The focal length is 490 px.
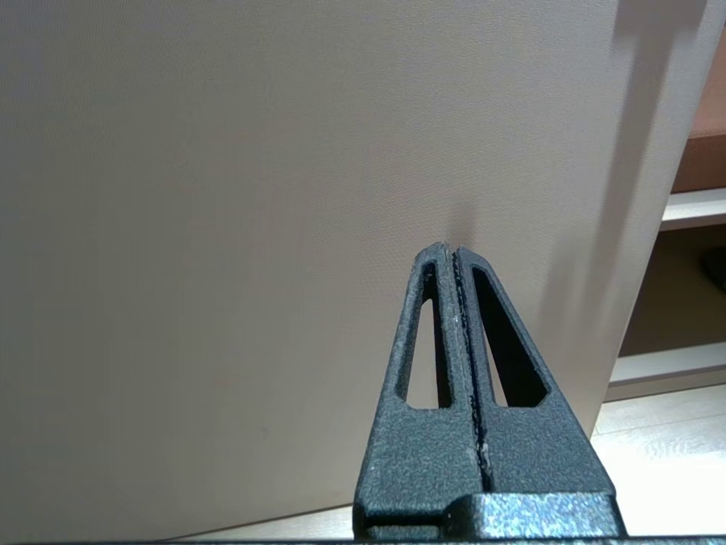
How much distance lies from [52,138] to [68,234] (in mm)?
88

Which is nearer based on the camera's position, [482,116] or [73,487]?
[482,116]

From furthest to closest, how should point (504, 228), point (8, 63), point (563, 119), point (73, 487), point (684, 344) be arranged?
1. point (684, 344)
2. point (73, 487)
3. point (504, 228)
4. point (563, 119)
5. point (8, 63)

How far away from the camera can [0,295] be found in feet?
1.56

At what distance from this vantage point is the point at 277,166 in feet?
1.39

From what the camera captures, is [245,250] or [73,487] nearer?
[245,250]

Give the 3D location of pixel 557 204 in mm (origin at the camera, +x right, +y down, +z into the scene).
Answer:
(193, -68, 480)

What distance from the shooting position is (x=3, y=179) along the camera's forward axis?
0.41m

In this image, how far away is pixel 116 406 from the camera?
1.920 ft

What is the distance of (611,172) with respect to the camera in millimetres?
465

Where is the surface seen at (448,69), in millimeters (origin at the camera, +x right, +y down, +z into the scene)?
(67, -162, 390)

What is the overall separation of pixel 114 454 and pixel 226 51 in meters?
0.52

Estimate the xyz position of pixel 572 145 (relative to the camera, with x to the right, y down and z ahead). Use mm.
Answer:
(192, -117, 442)

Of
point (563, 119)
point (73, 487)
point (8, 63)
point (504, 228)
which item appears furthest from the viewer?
point (73, 487)

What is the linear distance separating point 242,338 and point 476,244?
0.881ft

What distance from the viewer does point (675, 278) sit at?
1.01 meters

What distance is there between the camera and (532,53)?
388mm

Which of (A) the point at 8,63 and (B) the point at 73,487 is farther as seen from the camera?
(B) the point at 73,487

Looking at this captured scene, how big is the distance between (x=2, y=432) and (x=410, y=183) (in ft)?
1.79

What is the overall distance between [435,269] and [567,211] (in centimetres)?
42.1

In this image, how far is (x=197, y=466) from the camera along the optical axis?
0.68m

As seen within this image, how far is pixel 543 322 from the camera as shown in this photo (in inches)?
22.97

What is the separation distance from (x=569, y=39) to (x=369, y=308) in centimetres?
31.5
